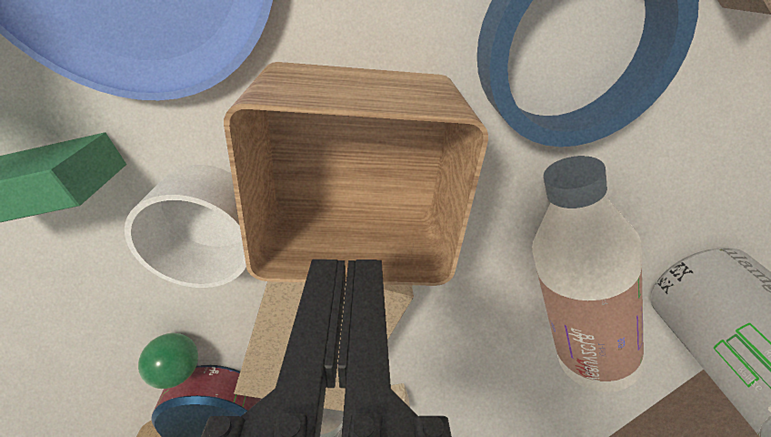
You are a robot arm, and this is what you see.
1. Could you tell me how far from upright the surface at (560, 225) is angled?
28 degrees
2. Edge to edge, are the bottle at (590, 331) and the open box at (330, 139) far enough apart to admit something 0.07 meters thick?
nope
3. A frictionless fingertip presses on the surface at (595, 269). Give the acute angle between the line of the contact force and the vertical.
27 degrees
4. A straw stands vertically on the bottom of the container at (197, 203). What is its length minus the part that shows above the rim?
0.03 meters
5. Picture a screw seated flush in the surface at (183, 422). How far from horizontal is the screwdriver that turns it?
90 degrees
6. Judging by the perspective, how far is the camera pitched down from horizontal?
55 degrees
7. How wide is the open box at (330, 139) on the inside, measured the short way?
0.08 meters
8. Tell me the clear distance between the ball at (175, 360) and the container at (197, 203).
0.08 meters
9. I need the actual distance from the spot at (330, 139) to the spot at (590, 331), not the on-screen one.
0.20 meters
